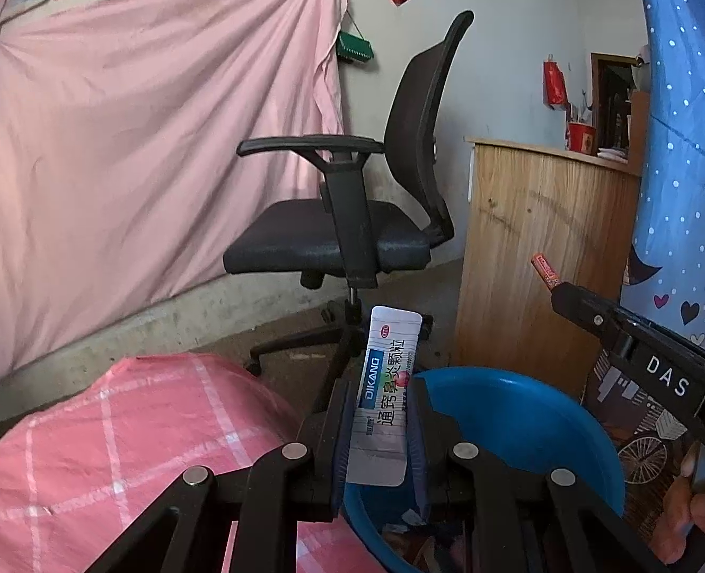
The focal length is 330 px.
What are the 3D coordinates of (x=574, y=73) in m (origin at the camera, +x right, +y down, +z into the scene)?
(1.843, -1.894, 1.846)

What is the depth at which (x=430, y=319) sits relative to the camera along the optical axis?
112.1cm

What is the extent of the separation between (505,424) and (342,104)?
1156mm

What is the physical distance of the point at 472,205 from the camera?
64.1cm

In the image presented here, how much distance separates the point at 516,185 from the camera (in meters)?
0.54

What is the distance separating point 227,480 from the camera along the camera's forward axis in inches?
2.53

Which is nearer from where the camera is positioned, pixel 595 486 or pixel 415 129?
pixel 595 486

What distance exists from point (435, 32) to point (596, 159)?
1.26 meters

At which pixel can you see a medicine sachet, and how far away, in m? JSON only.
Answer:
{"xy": [386, 388], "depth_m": 0.106}

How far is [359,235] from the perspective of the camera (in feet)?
1.71

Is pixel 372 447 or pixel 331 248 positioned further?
pixel 331 248

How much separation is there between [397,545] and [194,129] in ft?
3.65

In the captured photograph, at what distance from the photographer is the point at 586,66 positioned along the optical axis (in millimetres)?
1931

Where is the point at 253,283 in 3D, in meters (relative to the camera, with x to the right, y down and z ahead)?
(-0.371, -0.013, 1.179)

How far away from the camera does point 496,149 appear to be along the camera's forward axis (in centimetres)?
55.1

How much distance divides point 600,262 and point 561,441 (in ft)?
1.10

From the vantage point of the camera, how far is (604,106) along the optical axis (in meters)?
2.03

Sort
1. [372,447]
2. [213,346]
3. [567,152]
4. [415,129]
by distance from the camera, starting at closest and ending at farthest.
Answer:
[372,447], [567,152], [415,129], [213,346]
